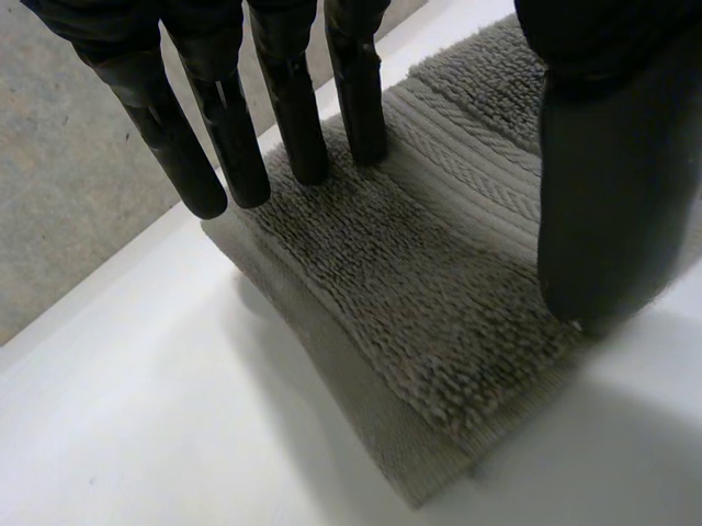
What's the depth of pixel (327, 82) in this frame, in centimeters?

Roughly 63.1 cm.

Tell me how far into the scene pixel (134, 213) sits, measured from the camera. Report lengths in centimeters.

The depth is 55.7 cm.

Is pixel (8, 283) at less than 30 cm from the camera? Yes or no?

No.

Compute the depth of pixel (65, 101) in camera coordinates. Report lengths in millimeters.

That's 495 mm.

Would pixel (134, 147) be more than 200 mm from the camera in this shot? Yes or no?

Yes.

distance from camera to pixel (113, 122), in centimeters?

The camera is 52.3 cm from pixel (113, 122).

